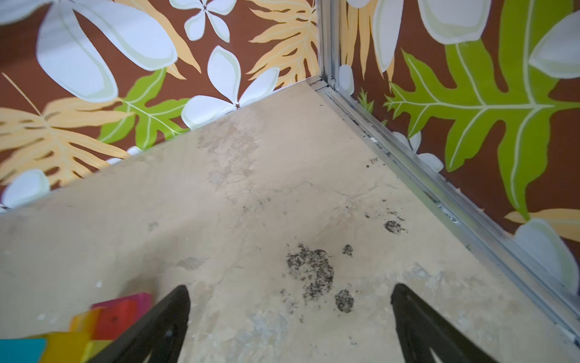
how far is the surface at (x=422, y=148) from the surface at (x=95, y=12) in real life
Answer: 520 mm.
Please give distance of the surface at (x=449, y=185) from the surface at (x=523, y=276).
Answer: 128 mm.
Let me know the depth of the surface at (x=449, y=185).
Answer: 300 mm.
Distance, the surface at (x=414, y=312) to the surface at (x=371, y=214)?
Answer: 180 mm.
ok so the surface at (x=95, y=12) and the surface at (x=200, y=80), which one is further away from the camera in this shot
Answer: The surface at (x=200, y=80).
what is distance of the surface at (x=422, y=148) to the camera
Answer: 331 mm.
Tell which is farther away: the surface at (x=414, y=312) or the surface at (x=371, y=214).
Answer: The surface at (x=371, y=214).
Need depth of the surface at (x=523, y=276) from the camera.
Answer: 203 mm.
